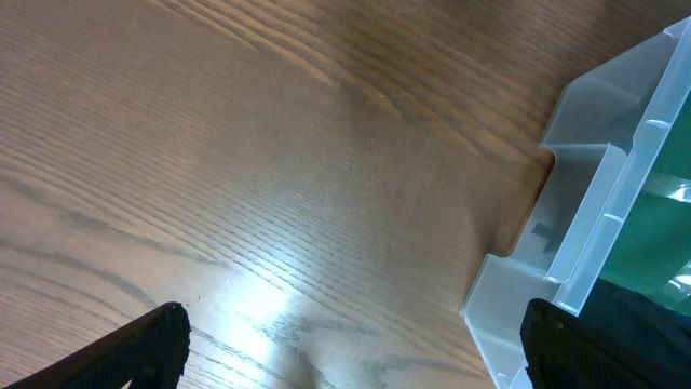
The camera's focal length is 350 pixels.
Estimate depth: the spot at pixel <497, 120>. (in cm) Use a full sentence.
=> The estimated depth of the spot at pixel <497, 120> from the camera is 30.0 cm.
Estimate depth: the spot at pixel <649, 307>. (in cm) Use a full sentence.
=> The estimated depth of the spot at pixel <649, 307> from the camera is 24.6 cm.
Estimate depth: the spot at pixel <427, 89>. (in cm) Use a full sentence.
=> The estimated depth of the spot at pixel <427, 89> from the camera is 29.7 cm.
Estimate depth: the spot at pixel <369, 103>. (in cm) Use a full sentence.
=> The estimated depth of the spot at pixel <369, 103> from the camera is 29.7 cm.
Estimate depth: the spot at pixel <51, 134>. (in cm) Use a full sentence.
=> The estimated depth of the spot at pixel <51, 134> from the camera is 29.7 cm.
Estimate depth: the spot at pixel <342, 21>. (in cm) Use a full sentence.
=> The estimated depth of the spot at pixel <342, 21> from the camera is 29.1 cm.
